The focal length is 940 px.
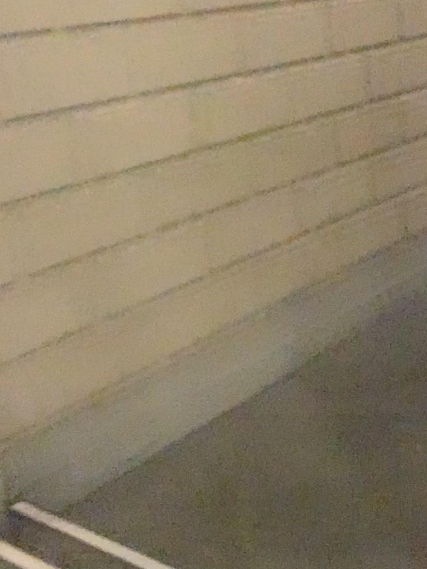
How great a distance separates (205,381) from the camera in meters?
4.34

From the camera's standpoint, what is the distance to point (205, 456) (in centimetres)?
389

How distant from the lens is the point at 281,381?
4.46 m

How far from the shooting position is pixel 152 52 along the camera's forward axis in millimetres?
3741

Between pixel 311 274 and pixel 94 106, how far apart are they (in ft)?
5.70

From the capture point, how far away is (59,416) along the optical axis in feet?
12.1

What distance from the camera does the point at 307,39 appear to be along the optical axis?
452cm

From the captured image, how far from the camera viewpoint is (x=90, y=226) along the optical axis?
3.65 meters

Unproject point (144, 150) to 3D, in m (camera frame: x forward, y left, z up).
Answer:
(3.79, 0.28, 0.54)

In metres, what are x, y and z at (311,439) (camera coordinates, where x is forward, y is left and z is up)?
(3.93, -0.41, -0.64)

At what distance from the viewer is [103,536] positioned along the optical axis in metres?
3.32

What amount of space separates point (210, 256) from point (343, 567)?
1.60 meters

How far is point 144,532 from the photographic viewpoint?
3.37 m

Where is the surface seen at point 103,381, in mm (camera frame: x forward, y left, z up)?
(3843, 439, -387)
